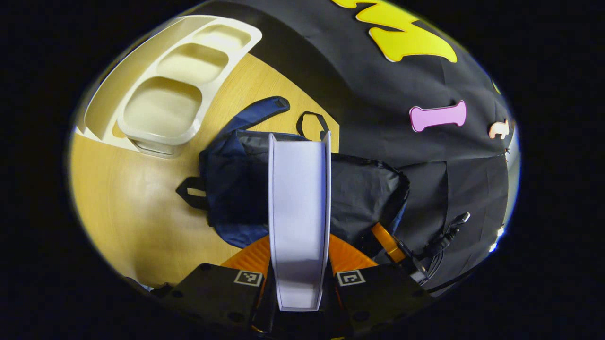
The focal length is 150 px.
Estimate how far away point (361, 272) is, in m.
0.063
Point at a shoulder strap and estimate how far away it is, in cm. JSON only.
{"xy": [255, 111], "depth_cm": 32.3}
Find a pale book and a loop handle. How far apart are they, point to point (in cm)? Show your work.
Pale book: at (298, 203), depth ≈ 9.5 cm
Loop handle: at (312, 125), depth ≈ 50.7 cm
Gap across the image ≈ 21.3 cm
Depth gap = 50.7 − 9.5 = 41.2 cm
Straight-line distance = √(gap across the image² + depth gap²) = √(21.3² + 41.2²) = 46.4 cm
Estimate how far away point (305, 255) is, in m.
0.092
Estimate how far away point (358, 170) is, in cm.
28.0
